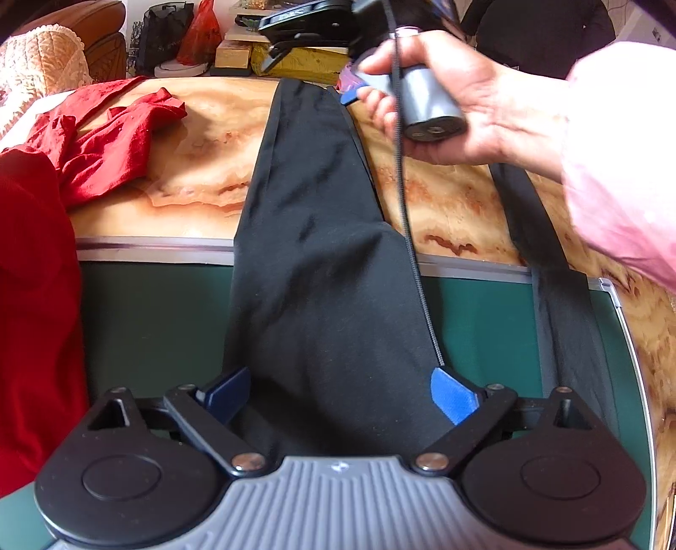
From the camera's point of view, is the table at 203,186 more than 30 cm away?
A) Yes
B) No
B
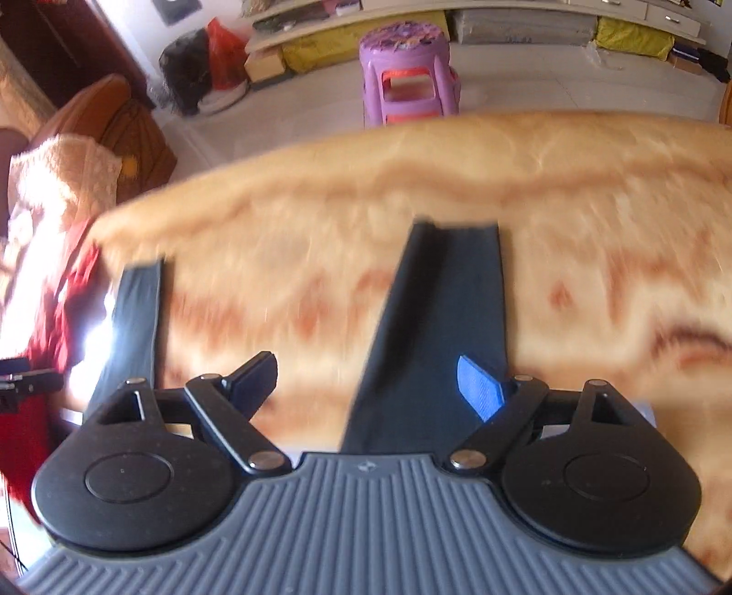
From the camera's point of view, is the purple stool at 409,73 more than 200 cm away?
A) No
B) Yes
A
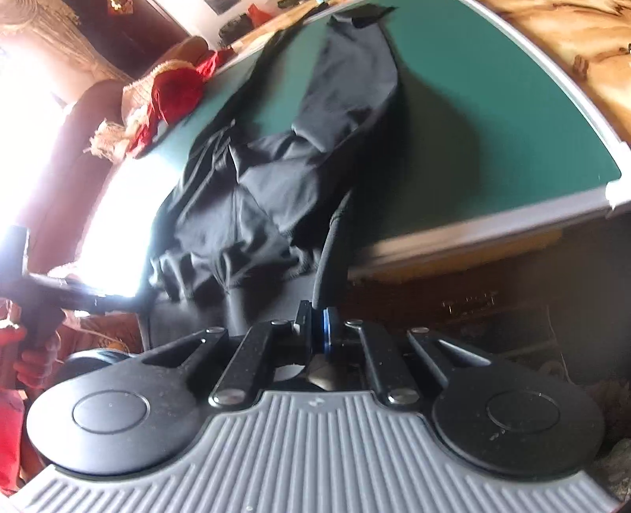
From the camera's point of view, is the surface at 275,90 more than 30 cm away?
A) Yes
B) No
A
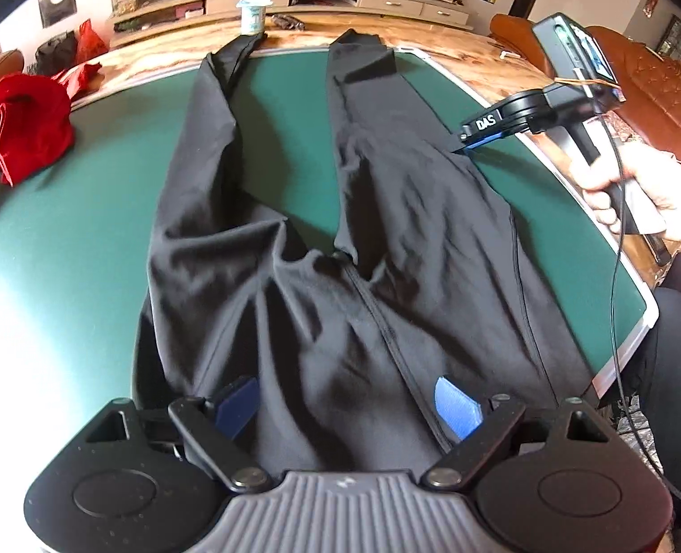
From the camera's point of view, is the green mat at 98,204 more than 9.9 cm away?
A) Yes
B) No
A
